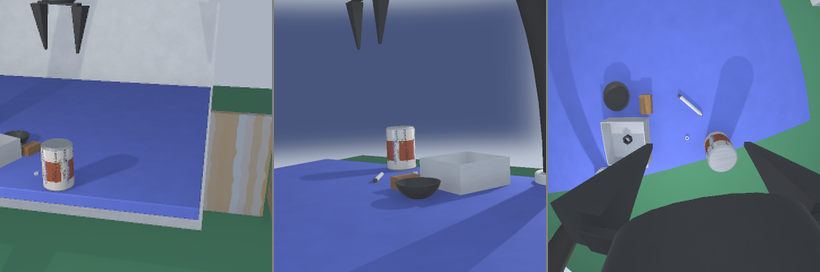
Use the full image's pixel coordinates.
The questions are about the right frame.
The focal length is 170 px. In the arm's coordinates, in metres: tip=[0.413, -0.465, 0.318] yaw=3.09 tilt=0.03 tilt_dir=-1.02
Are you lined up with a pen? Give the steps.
Pen: pixel (689, 105)
Where the gripper would land: (693, 103)
Error right in the picture: about -0.010 m
Error up in the picture: about -0.004 m
Picture right, in the arm's axes = (cos(yaw), sin(yaw)) = (cos(3.09), sin(3.09)) = (-0.999, 0.052)
Picture up, in the arm's axes = (-sin(yaw), cos(yaw)) = (-0.052, -0.999)
Move = error right * picture right + error up * picture up = -0.010 * (-0.999, 0.052) + (-0.004) * (-0.052, -0.999) = (0.010, 0.003) m
Target = tip + move = (0.413, -0.465) + (0.010, 0.003) = (0.423, -0.462) m
Distance to move = sqrt(0.010^2 + 0.003^2) = 0.010 m
Lined up (within 0.02 m)? 0.010 < 0.02, so yes
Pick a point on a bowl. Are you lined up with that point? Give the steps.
Bowl: pixel (616, 96)
Where the gripper would land: (693, 103)
Error right in the picture: about -0.225 m
Error up in the picture: about 0.028 m
Picture right, in the arm's axes = (cos(yaw), sin(yaw)) = (cos(3.09), sin(3.09)) = (-0.999, 0.052)
Picture up, in the arm's axes = (-sin(yaw), cos(yaw)) = (-0.052, -0.999)
Move = error right * picture right + error up * picture up = -0.225 * (-0.999, 0.052) + 0.028 * (-0.052, -0.999) = (0.223, -0.040) m
Target = tip + move = (0.413, -0.465) + (0.223, -0.040) = (0.636, -0.505) m
Distance to move = sqrt(0.223^2 + (-0.040)^2) = 0.227 m
Lined up (within 0.02 m)? 0.227 >= 0.02, so no
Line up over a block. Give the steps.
Block: pixel (646, 104)
Where the gripper would land: (693, 103)
Error right in the picture: about -0.127 m
Error up in the picture: about 0.004 m
Picture right, in the arm's axes = (cos(yaw), sin(yaw)) = (cos(3.09), sin(3.09)) = (-0.999, 0.052)
Picture up, in the arm's axes = (-sin(yaw), cos(yaw)) = (-0.052, -0.999)
Move = error right * picture right + error up * picture up = -0.127 * (-0.999, 0.052) + 0.004 * (-0.052, -0.999) = (0.127, -0.011) m
Target = tip + move = (0.413, -0.465) + (0.127, -0.011) = (0.540, -0.476) m
Distance to move = sqrt(0.127^2 + (-0.011)^2) = 0.127 m
Lined up to begin with (within 0.02 m)? 0.127 >= 0.02, so no
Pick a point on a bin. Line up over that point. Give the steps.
Bin: pixel (617, 135)
Where the gripper would land: (693, 103)
Error right in the picture: about -0.234 m
Error up in the picture: about -0.091 m
Picture right, in the arm's axes = (cos(yaw), sin(yaw)) = (cos(3.09), sin(3.09)) = (-0.999, 0.052)
Picture up, in the arm's axes = (-sin(yaw), cos(yaw)) = (-0.052, -0.999)
Move = error right * picture right + error up * picture up = -0.234 * (-0.999, 0.052) + (-0.091) * (-0.052, -0.999) = (0.238, 0.079) m
Target = tip + move = (0.413, -0.465) + (0.238, 0.079) = (0.651, -0.386) m
Distance to move = sqrt(0.238^2 + 0.079^2) = 0.251 m
Lined up to begin with (within 0.02 m)? 0.251 >= 0.02, so no
